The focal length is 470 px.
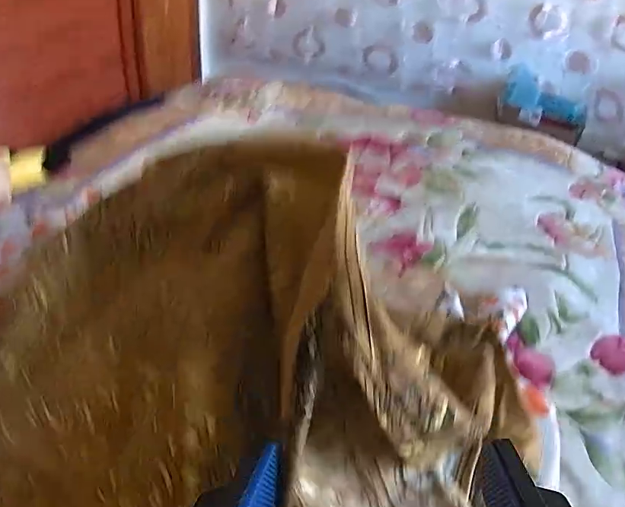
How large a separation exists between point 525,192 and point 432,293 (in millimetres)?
388

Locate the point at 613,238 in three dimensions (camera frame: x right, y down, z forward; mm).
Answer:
(566, -48, 761)

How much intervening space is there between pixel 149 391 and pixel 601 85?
1.814 metres

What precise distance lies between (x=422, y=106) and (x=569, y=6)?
2.391 feet

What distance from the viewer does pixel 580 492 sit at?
0.372 meters

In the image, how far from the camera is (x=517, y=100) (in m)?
1.518

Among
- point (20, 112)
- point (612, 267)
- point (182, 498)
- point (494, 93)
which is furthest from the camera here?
point (494, 93)

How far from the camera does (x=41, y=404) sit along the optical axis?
0.181 metres

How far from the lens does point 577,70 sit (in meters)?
1.454

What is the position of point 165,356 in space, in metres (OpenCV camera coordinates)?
(-0.062, 0.041, 0.187)

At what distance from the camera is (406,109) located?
1.175 meters

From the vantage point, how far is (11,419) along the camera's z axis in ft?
0.577

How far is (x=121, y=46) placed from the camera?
108.4 cm

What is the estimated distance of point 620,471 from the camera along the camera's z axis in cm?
38.6

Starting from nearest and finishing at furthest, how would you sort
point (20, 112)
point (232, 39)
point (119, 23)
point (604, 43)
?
point (20, 112)
point (119, 23)
point (604, 43)
point (232, 39)

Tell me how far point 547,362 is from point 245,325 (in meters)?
0.481

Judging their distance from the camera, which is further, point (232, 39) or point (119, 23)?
point (232, 39)

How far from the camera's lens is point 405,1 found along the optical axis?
1.607m

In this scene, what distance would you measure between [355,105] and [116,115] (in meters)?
0.596

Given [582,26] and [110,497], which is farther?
[582,26]

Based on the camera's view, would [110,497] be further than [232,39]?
No

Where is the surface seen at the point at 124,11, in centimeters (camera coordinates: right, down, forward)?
(-50.2, -63.8, 103.6)

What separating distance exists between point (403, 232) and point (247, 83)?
74.8 centimetres
